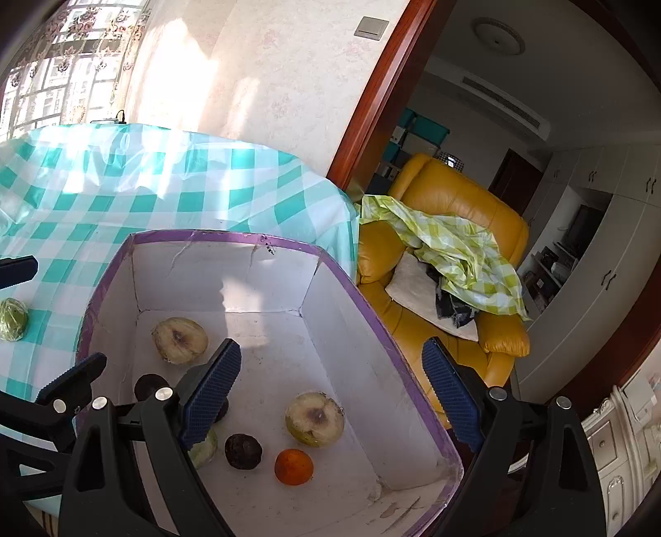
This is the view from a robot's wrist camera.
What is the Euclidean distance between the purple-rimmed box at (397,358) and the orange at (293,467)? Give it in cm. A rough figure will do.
That's roughly 14 centimeters.
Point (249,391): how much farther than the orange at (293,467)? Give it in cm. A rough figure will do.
My estimate is 8 centimeters.
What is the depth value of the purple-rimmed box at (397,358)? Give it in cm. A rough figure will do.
23 centimeters, roughly.
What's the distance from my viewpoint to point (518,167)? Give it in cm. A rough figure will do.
That's 335 centimeters.
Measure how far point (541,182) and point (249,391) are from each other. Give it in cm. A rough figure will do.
410 centimeters or so.
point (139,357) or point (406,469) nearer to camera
Point (406,469), by the look of it.
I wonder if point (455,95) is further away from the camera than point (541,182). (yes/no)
yes
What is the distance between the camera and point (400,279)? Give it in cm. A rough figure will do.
I'd estimate 100 centimeters.
